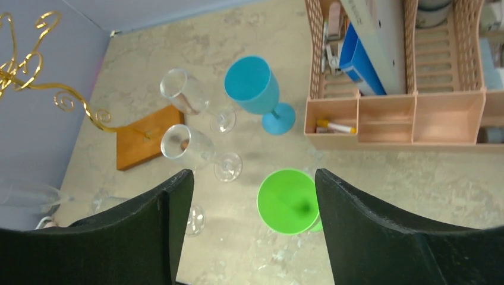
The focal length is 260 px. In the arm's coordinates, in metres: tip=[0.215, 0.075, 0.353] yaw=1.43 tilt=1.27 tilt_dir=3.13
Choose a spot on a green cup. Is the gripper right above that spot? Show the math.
Green cup: pixel (287, 205)
Going straight down, the gripper lands at: (337, 217)
Gap right in the picture ~ -0.061 m
Gap up in the picture ~ 0.015 m
Picture right, in the arm's axes = (cos(yaw), sin(yaw)) = (cos(1.43), sin(1.43)) = (0.140, 0.990)
Picture up, in the arm's axes = (-sin(yaw), cos(yaw)) = (-0.990, 0.140)
Move = gap right * picture right + gap up * picture up = -0.061 * (0.140, 0.990) + 0.015 * (-0.990, 0.140) = (-0.023, -0.058) m
Target = tip + move = (0.215, 0.075) + (-0.023, -0.058) = (0.192, 0.017) m
Distance to move = sqrt((-0.023)**2 + (-0.058)**2) = 0.062 m
Lined up (within 0.02 m)? 0.062 >= 0.02, so no
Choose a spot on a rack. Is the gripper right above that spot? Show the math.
Rack: pixel (431, 119)
Going straight down, the gripper lands at: (337, 217)
Gap right in the picture ~ 0.164 m
Gap up in the picture ~ 0.140 m
Picture right, in the arm's axes = (cos(yaw), sin(yaw)) = (cos(1.43), sin(1.43)) = (0.140, 0.990)
Picture up, in the arm's axes = (-sin(yaw), cos(yaw)) = (-0.990, 0.140)
Move = gap right * picture right + gap up * picture up = 0.164 * (0.140, 0.990) + 0.140 * (-0.990, 0.140) = (-0.116, 0.182) m
Target = tip + move = (0.215, 0.075) + (-0.116, 0.182) = (0.099, 0.257) m
Distance to move = sqrt((-0.116)**2 + 0.182**2) = 0.216 m
Lined up (within 0.02 m)? 0.216 >= 0.02, so no
